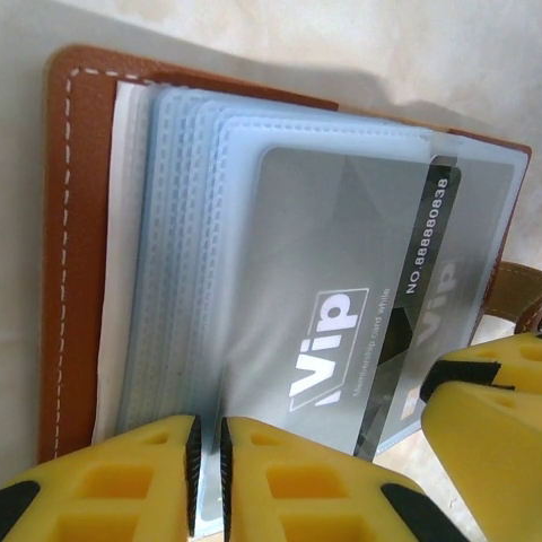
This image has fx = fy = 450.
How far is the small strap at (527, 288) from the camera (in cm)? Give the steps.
Real size ≈ 2.0 cm
Endpoints: (515, 322), (535, 268)
Size in the image = √((535 - 515)² + (322 - 268)²) = 58 px
Distance from the camera = focal length · real size / size in the image = 450 · 2.0 / 58 = 15.5 cm
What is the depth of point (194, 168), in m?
0.070
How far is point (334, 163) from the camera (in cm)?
8.5
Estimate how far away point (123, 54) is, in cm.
6.3
